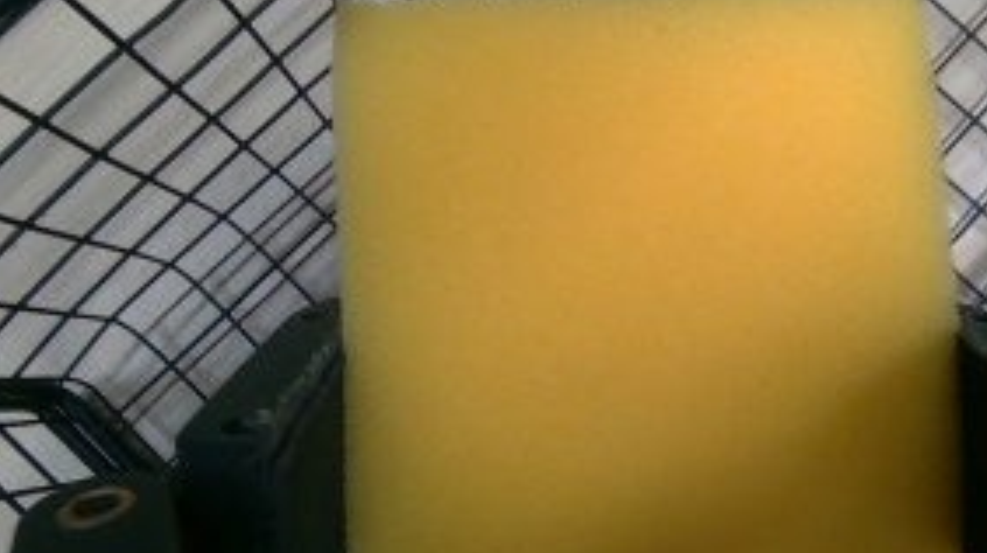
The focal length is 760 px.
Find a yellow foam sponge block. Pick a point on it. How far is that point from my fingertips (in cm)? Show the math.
Where the fingertips would meet: pixel (639, 334), depth ≈ 11.2 cm
Yellow foam sponge block: pixel (649, 323), depth ≈ 8.0 cm
Forward = object depth - fingertip depth = 8.0 - 11.2 = -3.2 cm
Right of the fingertips ≈ -0.2 cm
Down from the fingertips ≈ -0.3 cm
Straight-line distance = √(forward² + right² + down²) = √((-3.2)² + (-0.2)² + (-0.3)²) = 3.2 cm
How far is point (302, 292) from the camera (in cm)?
14.2
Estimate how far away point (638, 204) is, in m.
0.080
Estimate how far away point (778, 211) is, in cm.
8.1
